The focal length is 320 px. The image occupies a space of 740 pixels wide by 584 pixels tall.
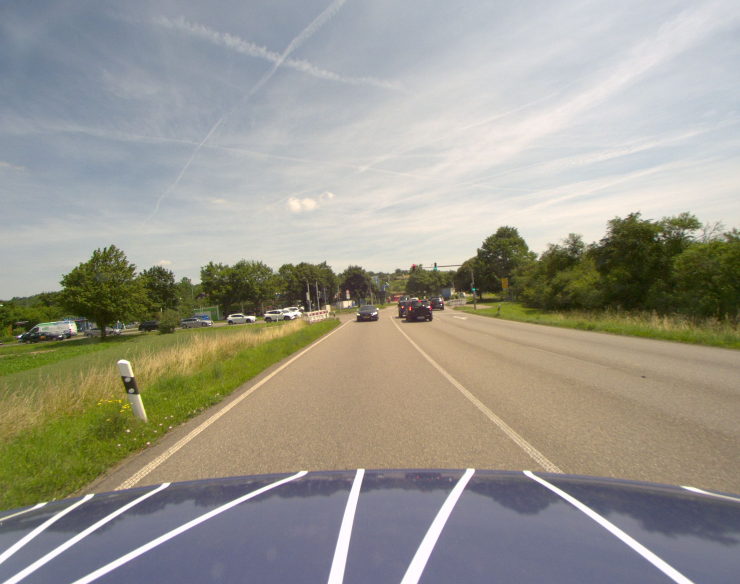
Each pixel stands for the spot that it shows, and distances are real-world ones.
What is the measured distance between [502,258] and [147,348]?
59.1 meters

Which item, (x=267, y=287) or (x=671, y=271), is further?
(x=267, y=287)

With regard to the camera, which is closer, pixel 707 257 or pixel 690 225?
pixel 707 257

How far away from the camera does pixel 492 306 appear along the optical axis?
42.4 metres

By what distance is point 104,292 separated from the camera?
3455 cm

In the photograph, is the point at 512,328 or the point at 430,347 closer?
the point at 430,347

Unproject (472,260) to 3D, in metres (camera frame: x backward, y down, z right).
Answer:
(-73.39, -6.80, 22.52)

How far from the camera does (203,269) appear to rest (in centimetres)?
6359

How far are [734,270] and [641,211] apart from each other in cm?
995

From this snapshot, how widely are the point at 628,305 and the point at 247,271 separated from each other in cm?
5973

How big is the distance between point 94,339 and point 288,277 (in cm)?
3653

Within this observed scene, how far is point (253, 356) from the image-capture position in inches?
417

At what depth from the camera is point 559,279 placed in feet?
105

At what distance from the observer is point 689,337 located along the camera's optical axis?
34.6 feet

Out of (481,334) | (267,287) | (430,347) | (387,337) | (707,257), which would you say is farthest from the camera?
(267,287)

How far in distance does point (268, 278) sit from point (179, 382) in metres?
61.6

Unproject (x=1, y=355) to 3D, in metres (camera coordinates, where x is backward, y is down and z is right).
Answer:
(-29.58, 6.04, -35.18)

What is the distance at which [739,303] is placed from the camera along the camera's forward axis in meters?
16.0

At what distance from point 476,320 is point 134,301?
41.4m

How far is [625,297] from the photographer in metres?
25.1

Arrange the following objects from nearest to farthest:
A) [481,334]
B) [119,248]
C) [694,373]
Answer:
[694,373] < [481,334] < [119,248]

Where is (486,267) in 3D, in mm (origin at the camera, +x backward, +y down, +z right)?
(-62922, -4571, 21912)

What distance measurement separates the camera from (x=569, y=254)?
35.3m
